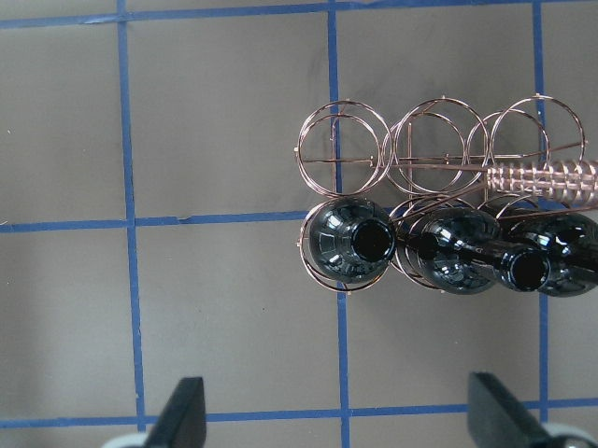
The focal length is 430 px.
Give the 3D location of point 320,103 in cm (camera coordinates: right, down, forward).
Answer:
(1.8, -13.7, 49.9)

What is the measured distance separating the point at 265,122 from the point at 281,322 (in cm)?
23.5

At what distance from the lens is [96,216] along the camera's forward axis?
0.506 metres

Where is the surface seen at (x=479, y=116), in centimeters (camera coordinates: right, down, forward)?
(20.2, -12.2, 49.9)

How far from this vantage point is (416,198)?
48.3 centimetres

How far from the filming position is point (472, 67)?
496 mm

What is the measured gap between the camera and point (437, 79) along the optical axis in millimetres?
497

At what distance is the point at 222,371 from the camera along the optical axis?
1.687 ft

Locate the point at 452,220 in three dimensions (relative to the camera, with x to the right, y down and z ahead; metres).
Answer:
(0.116, 0.000, 0.339)

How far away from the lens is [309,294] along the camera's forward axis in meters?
0.509

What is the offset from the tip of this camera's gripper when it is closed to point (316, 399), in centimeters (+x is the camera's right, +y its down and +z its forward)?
(0.3, 15.3, 35.6)

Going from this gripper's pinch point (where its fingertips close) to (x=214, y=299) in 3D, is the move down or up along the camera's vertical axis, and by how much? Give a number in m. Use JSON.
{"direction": "down", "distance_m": 0.032}

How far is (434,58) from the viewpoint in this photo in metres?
0.496

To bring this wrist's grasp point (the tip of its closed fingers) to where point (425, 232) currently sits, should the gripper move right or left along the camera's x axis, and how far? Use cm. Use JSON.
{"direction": "right", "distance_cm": 8.8}

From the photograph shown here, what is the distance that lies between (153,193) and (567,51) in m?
0.506

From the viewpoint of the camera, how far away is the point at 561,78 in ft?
1.628

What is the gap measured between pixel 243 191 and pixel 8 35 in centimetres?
32.6

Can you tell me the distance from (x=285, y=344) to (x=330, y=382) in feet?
0.229

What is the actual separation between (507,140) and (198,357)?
44.3 centimetres

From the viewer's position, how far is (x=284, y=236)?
50.6 cm

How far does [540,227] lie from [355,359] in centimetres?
26.2

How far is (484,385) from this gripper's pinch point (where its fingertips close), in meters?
0.053
